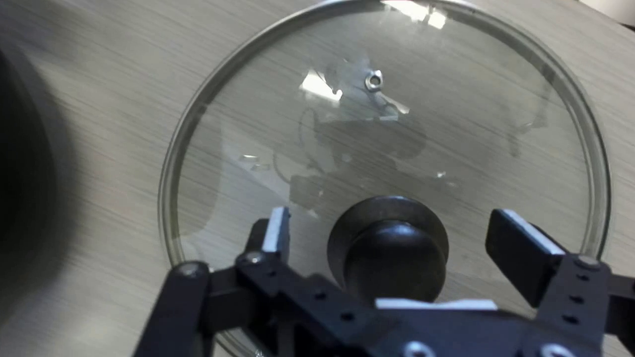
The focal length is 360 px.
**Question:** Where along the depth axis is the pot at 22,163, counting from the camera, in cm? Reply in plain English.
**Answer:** The pot at 22,163 is at a depth of 20.7 cm.

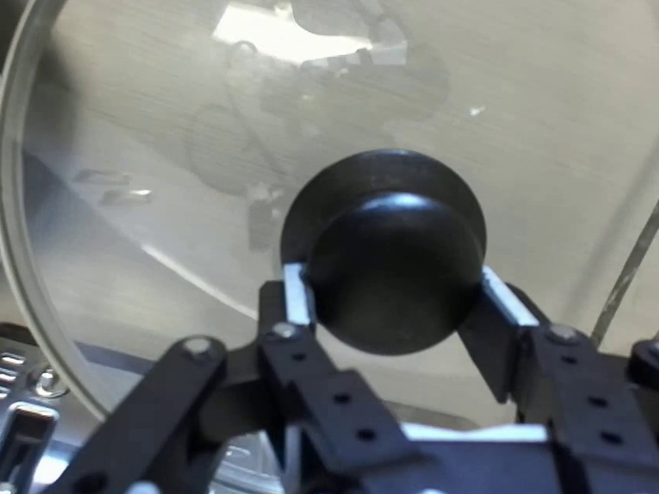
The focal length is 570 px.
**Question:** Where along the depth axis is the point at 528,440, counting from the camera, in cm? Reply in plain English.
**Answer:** The point at 528,440 is at a depth of 10.1 cm.

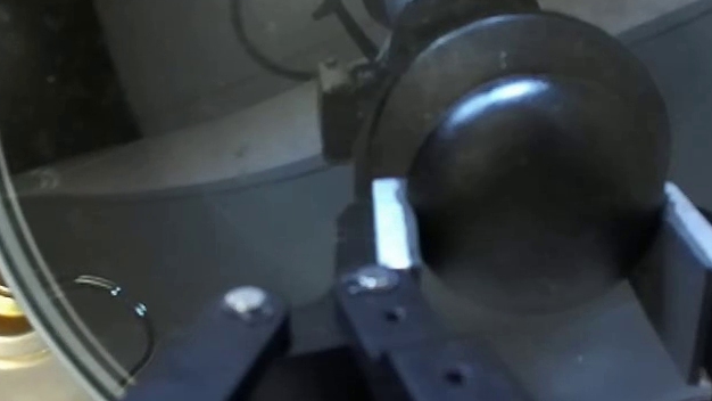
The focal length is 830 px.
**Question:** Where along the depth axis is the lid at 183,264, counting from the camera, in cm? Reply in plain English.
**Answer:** The lid at 183,264 is at a depth of 21.9 cm.

